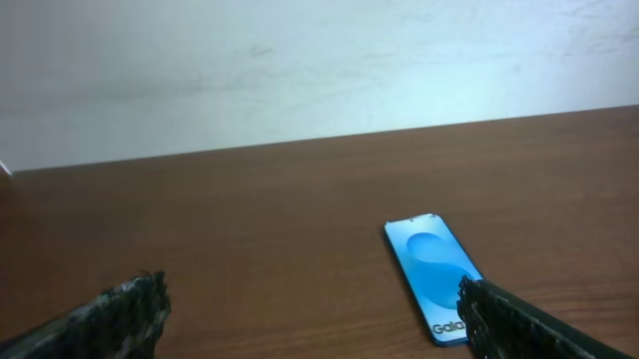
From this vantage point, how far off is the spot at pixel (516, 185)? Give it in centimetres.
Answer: 45.7 cm.
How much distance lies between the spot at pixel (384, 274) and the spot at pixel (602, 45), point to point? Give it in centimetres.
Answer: 59.0 cm.
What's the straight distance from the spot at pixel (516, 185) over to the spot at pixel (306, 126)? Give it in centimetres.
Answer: 36.2 cm.
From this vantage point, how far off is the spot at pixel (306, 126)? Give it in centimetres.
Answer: 61.6 cm.
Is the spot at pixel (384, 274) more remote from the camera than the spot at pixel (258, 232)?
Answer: No.
